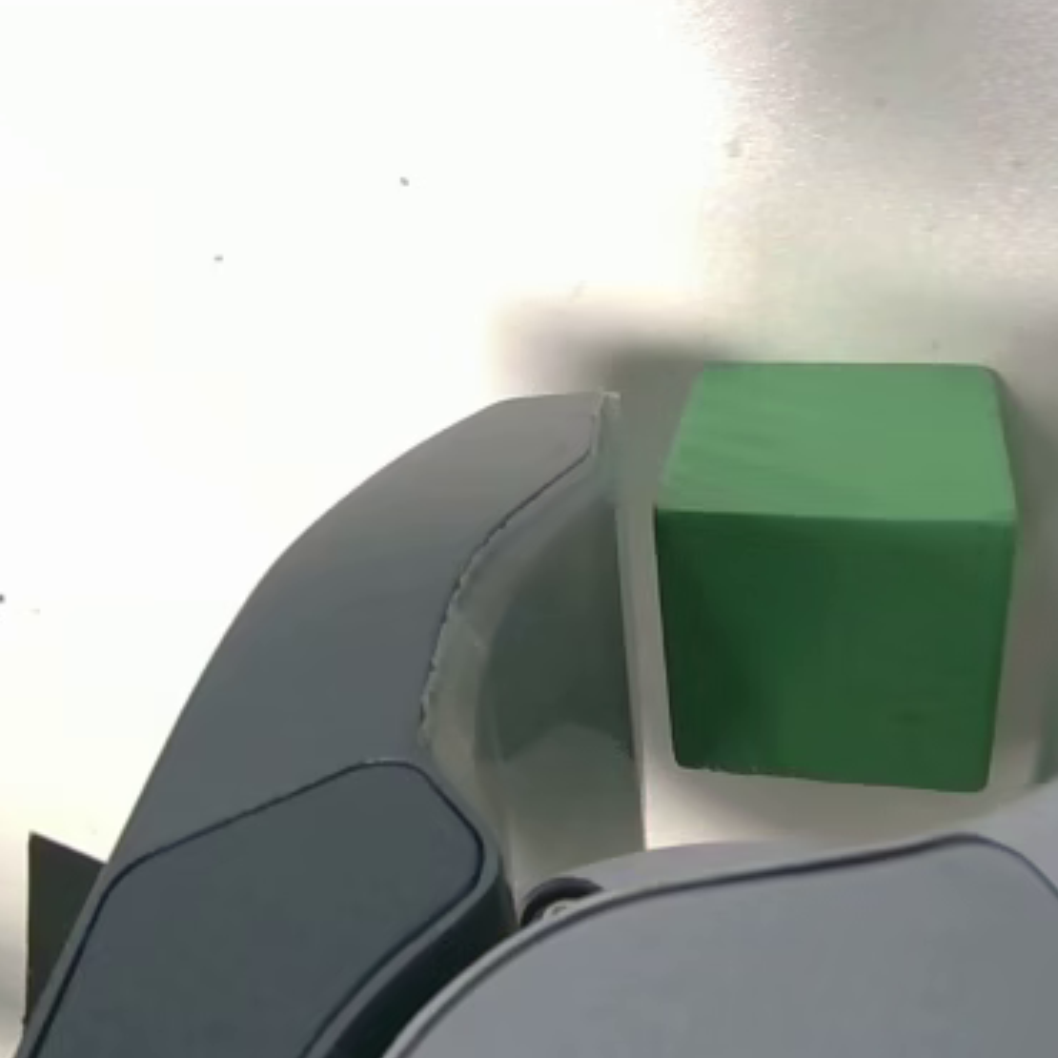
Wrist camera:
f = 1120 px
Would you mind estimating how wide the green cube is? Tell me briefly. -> roughly 40 mm
